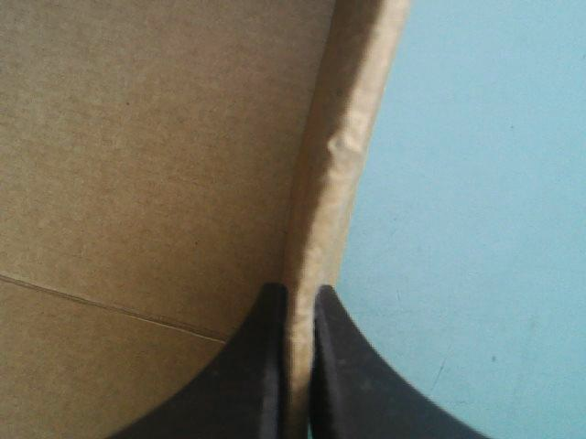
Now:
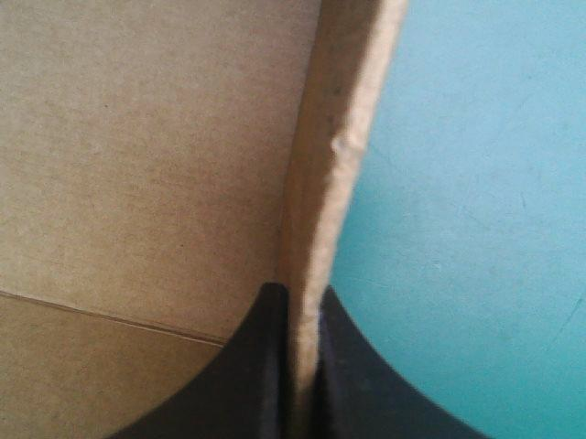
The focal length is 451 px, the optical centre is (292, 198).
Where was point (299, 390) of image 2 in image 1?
moved
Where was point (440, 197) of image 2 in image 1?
[357, 290]
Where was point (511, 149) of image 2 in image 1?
[399, 262]
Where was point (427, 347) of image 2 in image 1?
hidden
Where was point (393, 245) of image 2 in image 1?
hidden
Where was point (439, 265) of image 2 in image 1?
hidden
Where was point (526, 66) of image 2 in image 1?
[405, 212]
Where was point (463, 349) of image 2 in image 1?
hidden
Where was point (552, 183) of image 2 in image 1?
[425, 285]
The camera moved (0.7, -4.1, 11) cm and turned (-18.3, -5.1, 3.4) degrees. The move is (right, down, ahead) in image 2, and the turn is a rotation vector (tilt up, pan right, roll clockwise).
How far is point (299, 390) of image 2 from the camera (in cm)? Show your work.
Match in image 1: it moved, so can't triangulate
Estimated depth ~ 9.8 cm
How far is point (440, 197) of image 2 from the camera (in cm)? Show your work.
Match in image 1: (357, 290)
Lens distortion: small
Without the rotation = (357, 290) rotated by (18.3, 5.1, -3.4) degrees = (399, 140)
Parallax in y = 140 - 197 = -57 px
Pixels from centre = 140 - 198 = -58 px
Depth = (focal length * move down - pixels from centre * move ahead) / parallax = (451 * (-4.1) - (-58) * 11) / (-57) = (-1849.1 - (-638)) / (-57) = -1211.1 / (-57) = 21.2 cm
